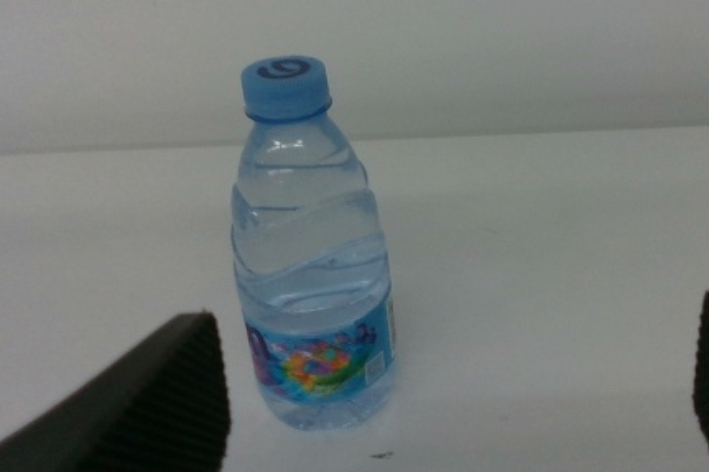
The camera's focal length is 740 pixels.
The bottle at column 308, row 250 sits on which side of the fingers, left or right?
Answer: left
How far should I advance the hand so its fingertips are level with the bottle at column 308, row 250?
Answer: approx. 16.0 centimetres
